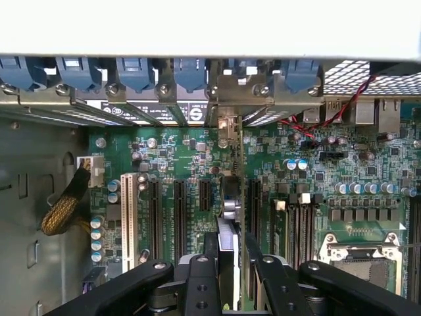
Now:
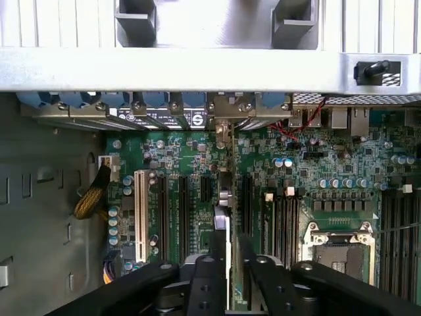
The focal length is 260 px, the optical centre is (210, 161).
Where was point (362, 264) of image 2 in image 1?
[387, 282]
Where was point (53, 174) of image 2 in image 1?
[11, 181]
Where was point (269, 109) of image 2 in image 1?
[292, 94]
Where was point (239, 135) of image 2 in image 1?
[244, 132]
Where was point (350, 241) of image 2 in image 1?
[374, 255]
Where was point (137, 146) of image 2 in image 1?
[124, 145]
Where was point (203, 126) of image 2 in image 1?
[202, 122]
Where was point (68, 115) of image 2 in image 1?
[17, 102]
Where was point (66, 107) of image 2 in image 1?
[15, 91]
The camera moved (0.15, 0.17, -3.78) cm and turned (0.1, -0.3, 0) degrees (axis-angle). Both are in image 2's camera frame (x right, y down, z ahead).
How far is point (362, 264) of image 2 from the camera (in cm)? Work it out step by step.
Match in image 1: (387, 282)
Lens distortion: small
Without the rotation = (387, 282) rotated by (-0.1, 0.3, 0) degrees = (389, 283)
Parallax in x = 389 − 362 = 27 px
Pixels from centre = 389 − 210 = 179 px
Depth = (focal length × move right − pixels from centre × move ahead) / parallax = (260 × 0.15 − 179 × (-3.78)) / 27 = (39 − (-676.62)) / 27 = 715.62 / 27 = 26.5 cm
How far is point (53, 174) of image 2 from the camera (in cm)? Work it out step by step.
Match in image 1: (11, 181)
Lens distortion: small
Without the rotation = (11, 181) rotated by (-0.1, 0.3, 0) degrees = (13, 181)
Parallax in x = 13 − 53 = -40 px
Pixels from centre = 13 − 210 = -197 px
Depth = (focal length × move right − pixels from centre × move ahead) / parallax = (260 × 0.15 − (-197) × (-3.78)) / (-40) = (39 − 744.66) / (-40) = -705.66 / (-40) = 17.6 cm
